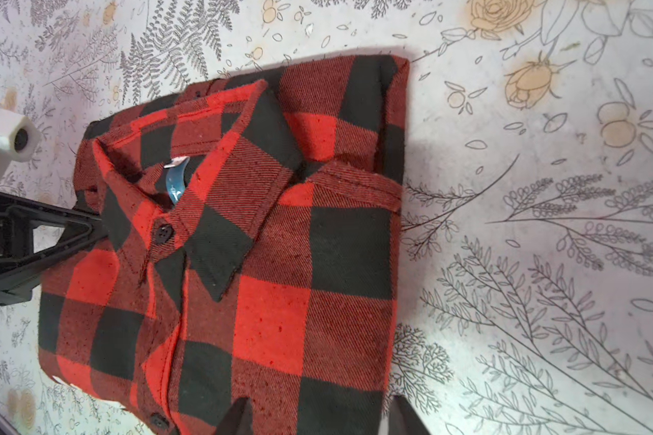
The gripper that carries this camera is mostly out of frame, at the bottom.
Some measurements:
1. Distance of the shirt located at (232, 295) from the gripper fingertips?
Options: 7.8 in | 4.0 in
4.0 in
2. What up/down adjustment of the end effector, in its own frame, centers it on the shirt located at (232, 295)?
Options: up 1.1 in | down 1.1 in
down 1.1 in
